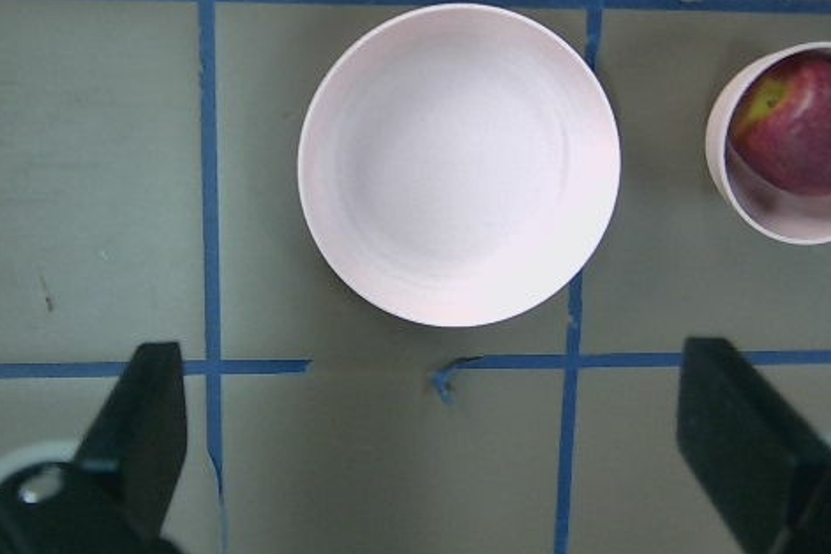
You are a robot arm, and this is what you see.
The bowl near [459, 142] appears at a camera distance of 51.9cm.
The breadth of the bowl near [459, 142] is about 19.6cm.
